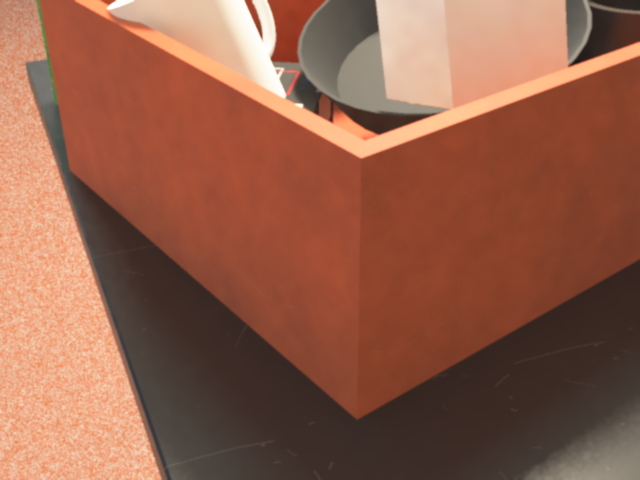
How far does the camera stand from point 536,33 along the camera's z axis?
0.609 m

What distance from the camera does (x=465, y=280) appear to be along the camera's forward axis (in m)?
0.518

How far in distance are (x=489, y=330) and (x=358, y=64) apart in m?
0.315

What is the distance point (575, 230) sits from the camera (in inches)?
22.57

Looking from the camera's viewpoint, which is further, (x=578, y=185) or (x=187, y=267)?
(x=187, y=267)

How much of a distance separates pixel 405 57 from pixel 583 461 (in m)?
0.304

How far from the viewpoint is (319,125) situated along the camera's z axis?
1.480 feet

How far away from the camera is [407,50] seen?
2.041 ft

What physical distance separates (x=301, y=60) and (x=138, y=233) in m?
0.195

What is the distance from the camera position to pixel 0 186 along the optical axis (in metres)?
2.174

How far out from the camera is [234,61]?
61.1cm

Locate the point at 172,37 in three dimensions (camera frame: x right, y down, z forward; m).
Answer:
(-0.100, -0.138, 0.595)

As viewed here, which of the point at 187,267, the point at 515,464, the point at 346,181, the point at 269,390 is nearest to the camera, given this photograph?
the point at 346,181

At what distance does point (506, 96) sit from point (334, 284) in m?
0.140

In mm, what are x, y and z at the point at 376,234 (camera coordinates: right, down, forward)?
(29, -3, 450)

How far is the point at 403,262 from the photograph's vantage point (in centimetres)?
47.4

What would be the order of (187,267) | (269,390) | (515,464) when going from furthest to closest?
(187,267), (269,390), (515,464)

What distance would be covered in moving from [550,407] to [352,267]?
15.7 cm

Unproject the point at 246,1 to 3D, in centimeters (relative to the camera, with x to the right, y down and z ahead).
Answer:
(-6.7, -21.9, 80.2)

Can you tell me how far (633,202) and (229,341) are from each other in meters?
0.293

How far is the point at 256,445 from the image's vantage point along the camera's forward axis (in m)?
0.493

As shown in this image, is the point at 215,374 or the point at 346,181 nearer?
the point at 346,181
